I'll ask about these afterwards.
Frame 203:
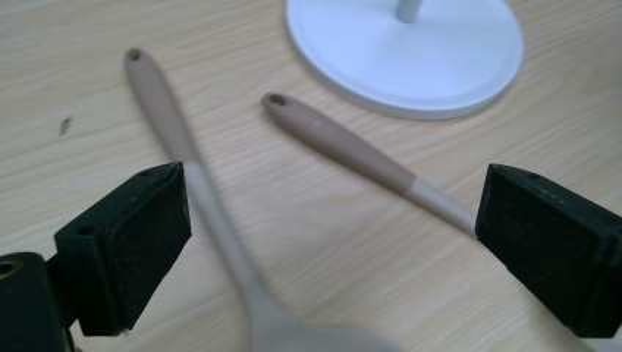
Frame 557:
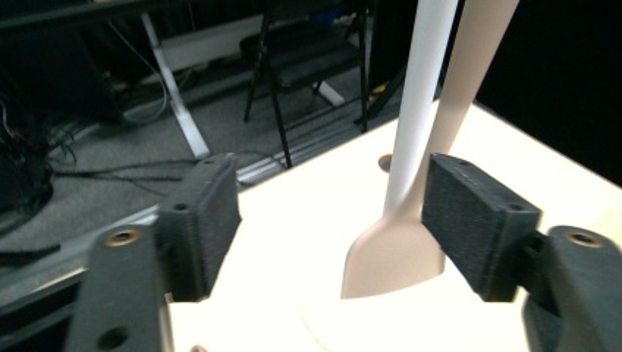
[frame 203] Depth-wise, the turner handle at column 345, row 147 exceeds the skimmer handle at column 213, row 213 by 3.1 centimetres.
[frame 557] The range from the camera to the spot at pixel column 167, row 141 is 157.3 centimetres.
